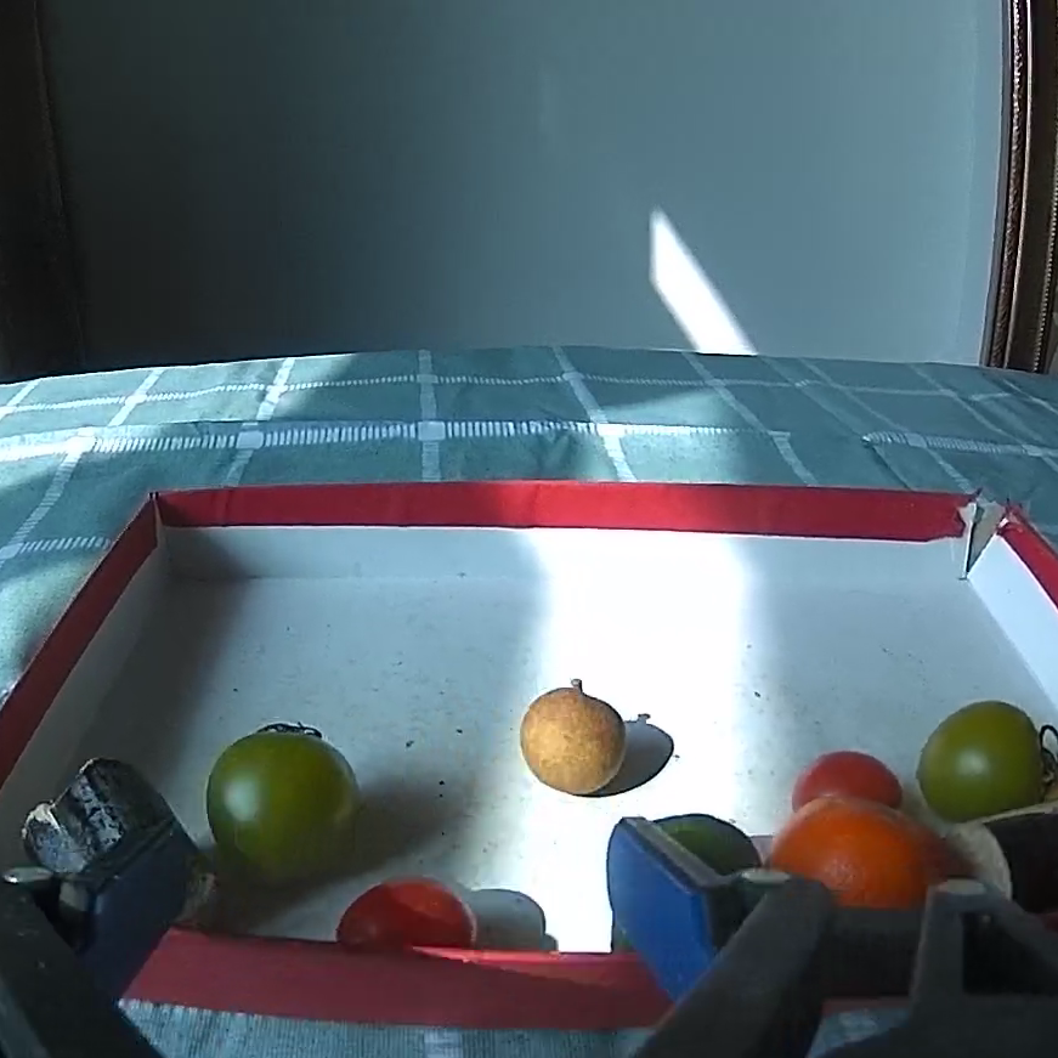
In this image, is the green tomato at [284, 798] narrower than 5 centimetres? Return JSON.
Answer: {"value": true}
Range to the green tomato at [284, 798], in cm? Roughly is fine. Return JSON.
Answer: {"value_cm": 19}
